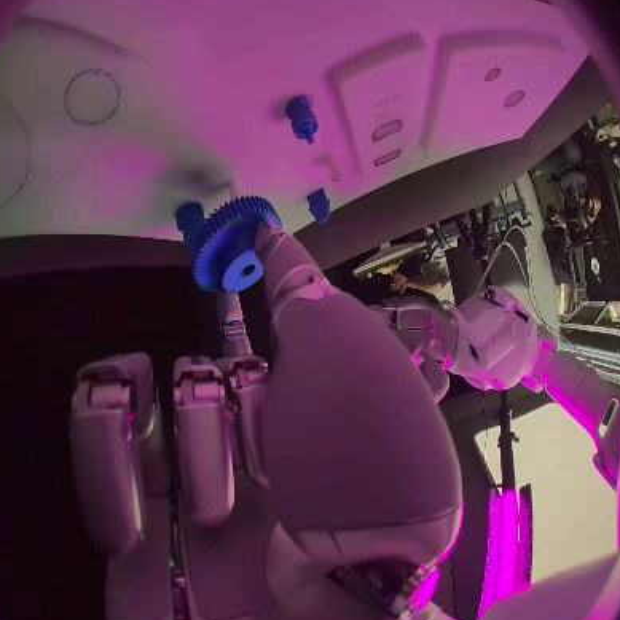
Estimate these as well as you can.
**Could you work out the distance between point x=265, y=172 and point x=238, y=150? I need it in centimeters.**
3.4 cm

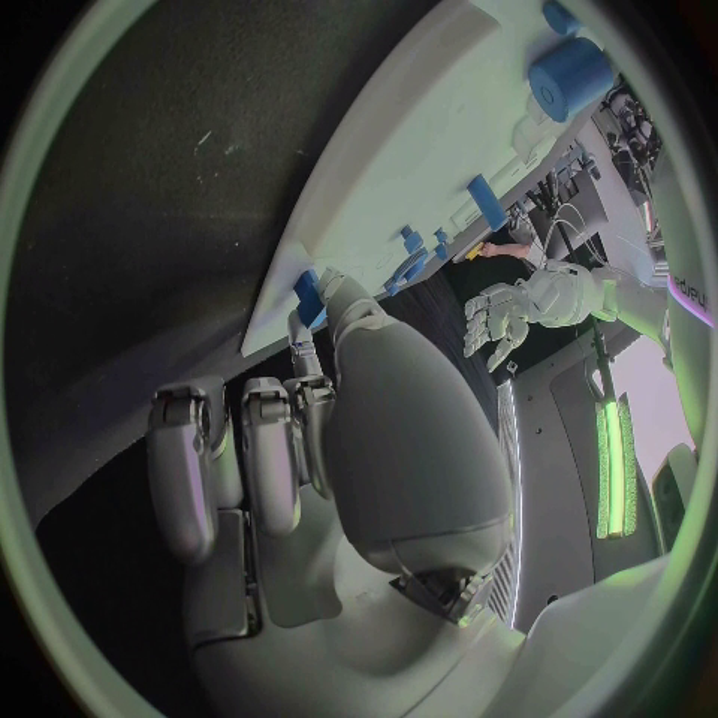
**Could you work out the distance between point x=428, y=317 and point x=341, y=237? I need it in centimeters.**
164.1 cm

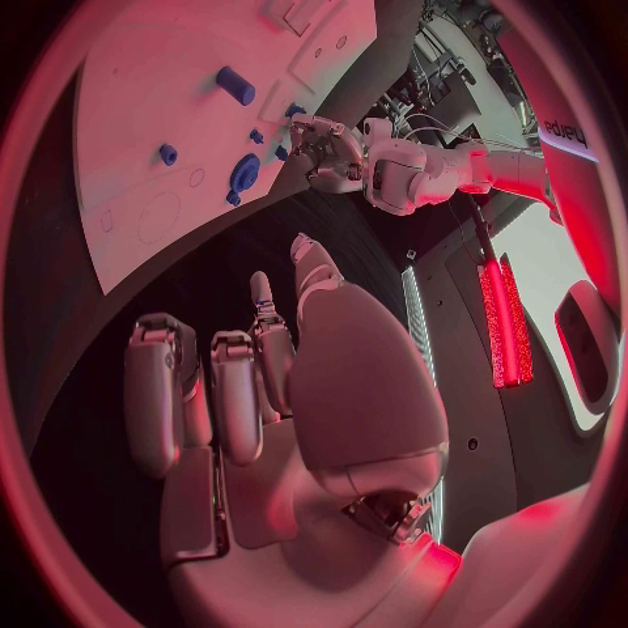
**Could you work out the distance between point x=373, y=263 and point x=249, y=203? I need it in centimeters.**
191.0 cm

